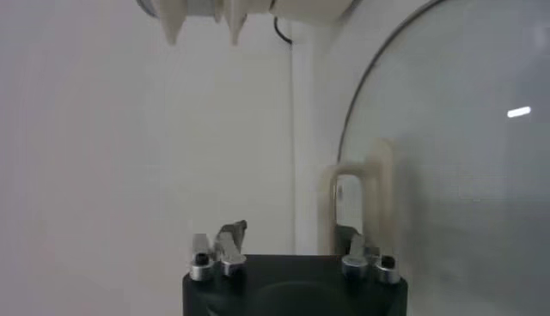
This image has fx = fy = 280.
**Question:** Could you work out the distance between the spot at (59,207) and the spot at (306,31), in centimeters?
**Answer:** Approximately 50 cm.

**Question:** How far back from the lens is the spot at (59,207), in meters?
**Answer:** Estimated at 0.47 m.

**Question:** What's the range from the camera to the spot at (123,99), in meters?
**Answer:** About 0.51 m from the camera.

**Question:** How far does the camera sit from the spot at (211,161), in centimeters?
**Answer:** About 52 cm from the camera.

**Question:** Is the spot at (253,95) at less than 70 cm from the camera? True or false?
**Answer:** True.

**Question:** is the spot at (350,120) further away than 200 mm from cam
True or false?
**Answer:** True.

